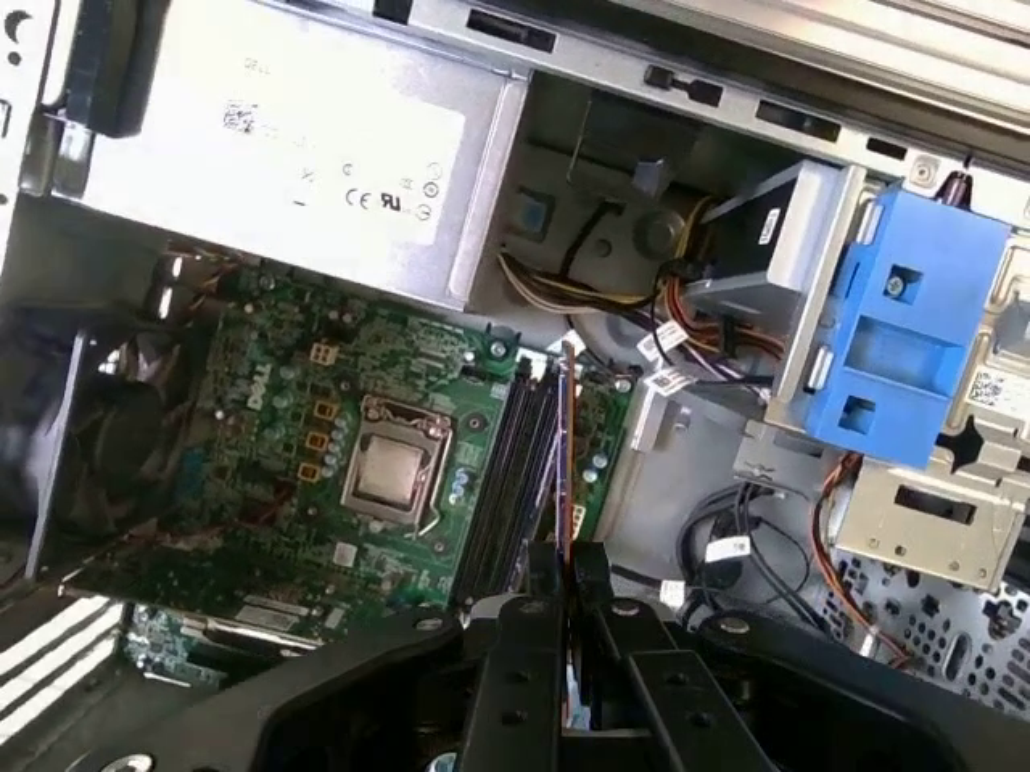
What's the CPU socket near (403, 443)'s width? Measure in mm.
48 millimeters
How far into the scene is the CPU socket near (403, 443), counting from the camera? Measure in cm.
35.4 centimeters
